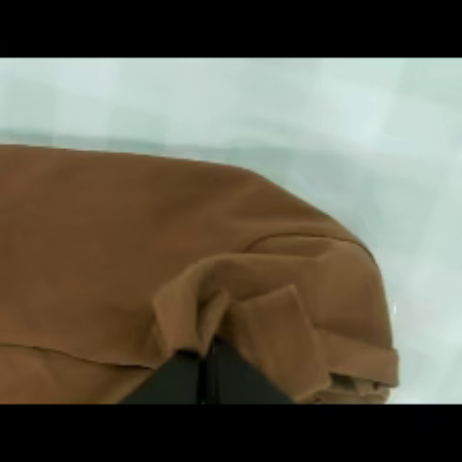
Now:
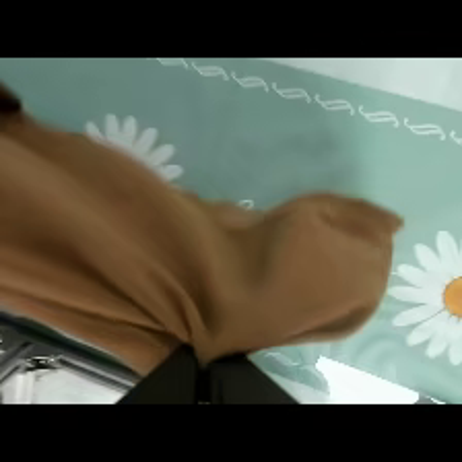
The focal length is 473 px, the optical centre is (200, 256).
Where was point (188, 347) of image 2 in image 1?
on the gripper
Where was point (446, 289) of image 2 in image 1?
out of view
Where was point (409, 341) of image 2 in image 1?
out of view
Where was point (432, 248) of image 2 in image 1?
out of view
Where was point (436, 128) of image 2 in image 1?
out of view
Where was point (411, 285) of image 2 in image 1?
out of view
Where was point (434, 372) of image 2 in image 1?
out of view
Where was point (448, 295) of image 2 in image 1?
out of view
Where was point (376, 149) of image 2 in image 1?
out of view
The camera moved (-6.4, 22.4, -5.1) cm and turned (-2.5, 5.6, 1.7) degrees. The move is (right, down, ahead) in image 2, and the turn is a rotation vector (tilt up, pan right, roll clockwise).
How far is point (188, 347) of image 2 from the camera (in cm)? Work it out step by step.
Same point in image 1: it moves with the camera, so can't triangulate
Depth by eye ≈ 17.9 cm
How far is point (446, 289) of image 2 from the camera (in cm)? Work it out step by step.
Same point in image 1: out of view, so can't triangulate
Depth by eye ≈ 41.4 cm
